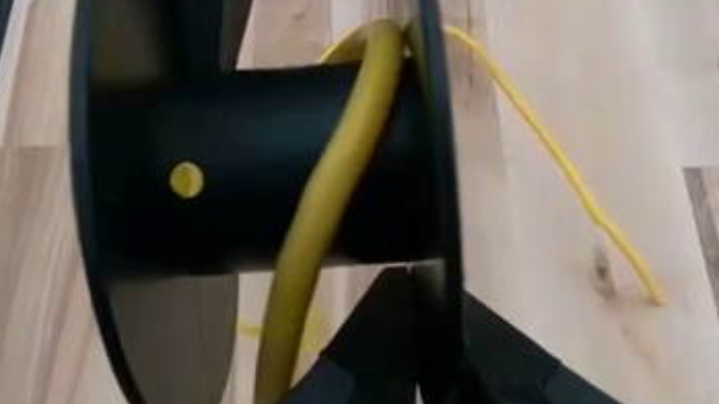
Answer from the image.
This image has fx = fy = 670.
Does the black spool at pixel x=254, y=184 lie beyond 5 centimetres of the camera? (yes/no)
yes
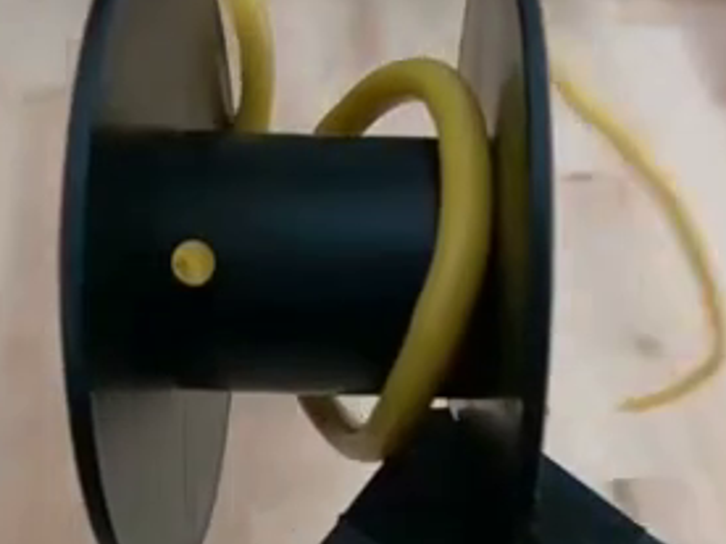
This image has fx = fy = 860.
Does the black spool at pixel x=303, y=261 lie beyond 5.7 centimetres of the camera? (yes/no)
yes
